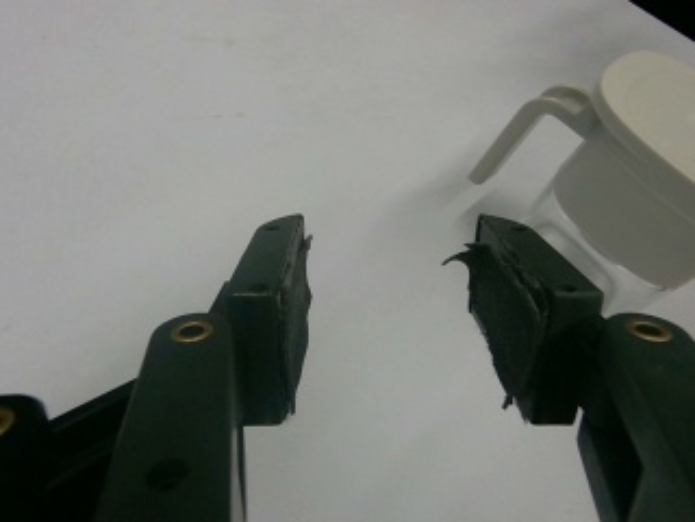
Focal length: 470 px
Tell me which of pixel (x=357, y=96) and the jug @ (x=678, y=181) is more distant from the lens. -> pixel (x=357, y=96)
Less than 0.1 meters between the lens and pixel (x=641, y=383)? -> Yes
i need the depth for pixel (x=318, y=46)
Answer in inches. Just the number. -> 13
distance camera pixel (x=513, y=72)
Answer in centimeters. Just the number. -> 38
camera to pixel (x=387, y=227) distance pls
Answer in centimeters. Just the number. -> 27
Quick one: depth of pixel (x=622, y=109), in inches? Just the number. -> 7
